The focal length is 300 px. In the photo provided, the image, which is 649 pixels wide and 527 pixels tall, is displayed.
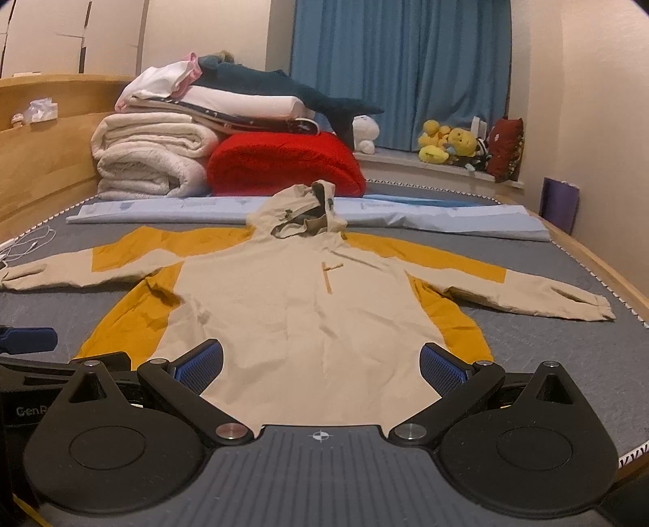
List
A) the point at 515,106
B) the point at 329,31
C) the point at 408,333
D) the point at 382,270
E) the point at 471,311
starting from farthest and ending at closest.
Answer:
the point at 329,31, the point at 515,106, the point at 382,270, the point at 471,311, the point at 408,333

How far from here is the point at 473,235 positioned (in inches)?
36.15

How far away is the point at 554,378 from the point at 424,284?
531mm

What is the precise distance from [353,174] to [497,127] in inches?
43.93

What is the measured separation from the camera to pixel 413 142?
2.017 metres

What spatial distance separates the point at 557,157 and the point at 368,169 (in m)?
1.125

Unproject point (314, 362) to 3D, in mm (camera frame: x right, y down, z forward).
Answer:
(-12, 112, 364)

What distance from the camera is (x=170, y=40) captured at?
3.999 feet

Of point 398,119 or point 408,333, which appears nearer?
point 408,333

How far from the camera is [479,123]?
5.485 ft

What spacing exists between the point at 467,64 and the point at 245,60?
159.7cm

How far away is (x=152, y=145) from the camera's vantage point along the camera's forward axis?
1000mm

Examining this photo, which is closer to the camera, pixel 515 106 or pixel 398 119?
pixel 515 106

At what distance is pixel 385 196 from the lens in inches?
47.56

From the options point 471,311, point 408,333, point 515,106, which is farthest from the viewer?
point 515,106

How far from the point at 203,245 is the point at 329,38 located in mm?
1969

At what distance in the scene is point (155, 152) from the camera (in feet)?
3.229

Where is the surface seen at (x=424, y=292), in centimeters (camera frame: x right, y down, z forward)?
(19.0, 3.9, 55.1)

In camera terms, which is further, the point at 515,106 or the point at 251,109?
the point at 515,106

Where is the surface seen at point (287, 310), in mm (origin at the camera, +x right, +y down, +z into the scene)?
(-59, 63, 487)

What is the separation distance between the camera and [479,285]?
0.583 m

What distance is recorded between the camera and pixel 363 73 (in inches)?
72.61

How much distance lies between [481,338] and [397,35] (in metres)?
2.234
